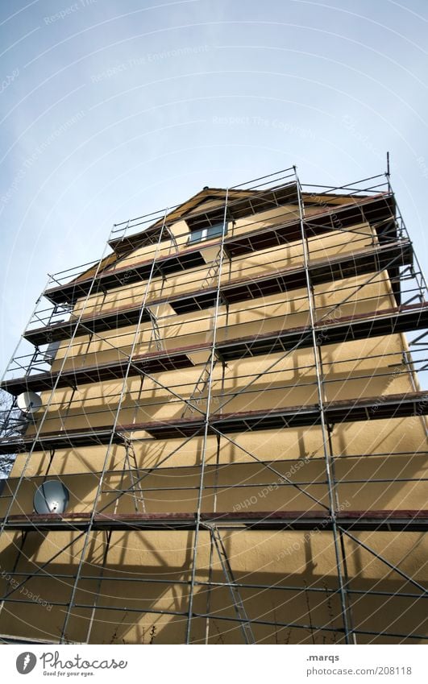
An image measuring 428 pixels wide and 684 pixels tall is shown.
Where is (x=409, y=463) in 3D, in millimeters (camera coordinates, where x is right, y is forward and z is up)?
(3705, 7426, -2312)

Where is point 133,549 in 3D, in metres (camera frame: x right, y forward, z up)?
(-1.79, 8.67, -4.60)

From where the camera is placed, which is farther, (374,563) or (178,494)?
(178,494)

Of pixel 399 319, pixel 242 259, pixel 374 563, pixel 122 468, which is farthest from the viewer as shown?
pixel 242 259

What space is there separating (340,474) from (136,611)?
15.6 feet

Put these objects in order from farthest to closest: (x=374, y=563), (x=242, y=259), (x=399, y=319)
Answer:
1. (x=242, y=259)
2. (x=399, y=319)
3. (x=374, y=563)

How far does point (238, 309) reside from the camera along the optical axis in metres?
11.4

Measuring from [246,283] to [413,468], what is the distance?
575 cm

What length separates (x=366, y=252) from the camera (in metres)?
9.16

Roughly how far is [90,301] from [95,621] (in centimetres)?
1028

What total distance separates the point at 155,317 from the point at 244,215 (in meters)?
5.05

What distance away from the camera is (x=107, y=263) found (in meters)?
16.2

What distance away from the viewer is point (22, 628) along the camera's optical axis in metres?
8.73

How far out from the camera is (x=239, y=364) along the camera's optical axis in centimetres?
1022

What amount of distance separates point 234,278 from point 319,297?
2960mm

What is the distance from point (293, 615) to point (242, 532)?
1651 millimetres

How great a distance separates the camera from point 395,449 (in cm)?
764

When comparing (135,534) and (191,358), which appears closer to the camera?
(135,534)

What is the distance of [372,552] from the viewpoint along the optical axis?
19.1 ft

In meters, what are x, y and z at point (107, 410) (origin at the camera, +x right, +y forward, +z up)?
(-3.10, 11.38, -2.00)

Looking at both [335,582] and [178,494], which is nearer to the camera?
[335,582]

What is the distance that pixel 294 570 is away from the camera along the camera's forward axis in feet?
23.8

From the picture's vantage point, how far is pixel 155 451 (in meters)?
9.80
